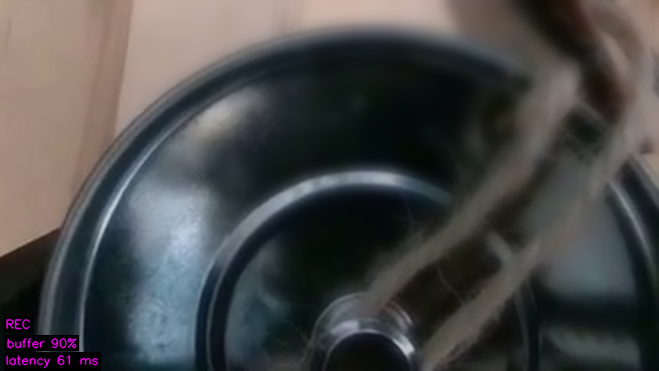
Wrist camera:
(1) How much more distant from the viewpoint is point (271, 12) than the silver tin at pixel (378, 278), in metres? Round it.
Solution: 0.08 meters
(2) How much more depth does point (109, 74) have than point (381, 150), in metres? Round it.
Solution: 0.08 meters
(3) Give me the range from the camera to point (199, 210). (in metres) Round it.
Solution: 0.08 meters
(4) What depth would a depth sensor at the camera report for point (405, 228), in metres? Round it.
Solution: 0.08 meters
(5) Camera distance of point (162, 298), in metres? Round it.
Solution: 0.08 meters
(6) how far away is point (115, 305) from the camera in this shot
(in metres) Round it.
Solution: 0.08 meters
